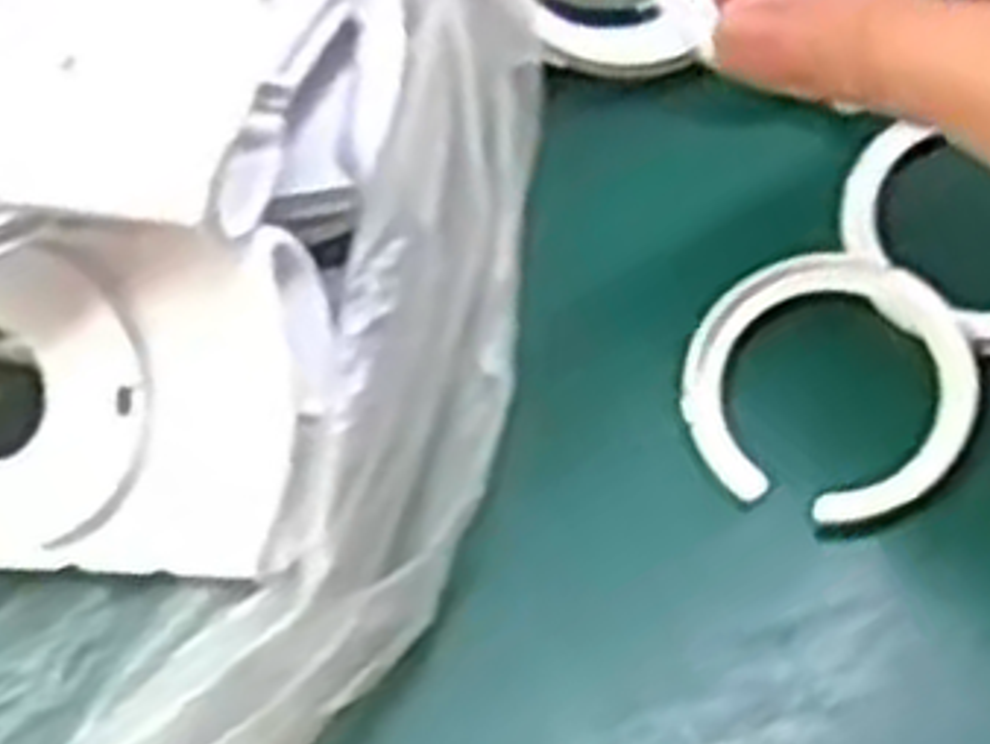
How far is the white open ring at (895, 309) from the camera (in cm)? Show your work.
Opposite edges: (679, 390), (982, 390)
Real size: about 5.4 cm
Size in pixels = 982 - 679 = 303 px
Focal length: about 2050 px
Depth = focal length * real size / size in pixels = 2050 * 5.4 / 303 = 36.5 cm
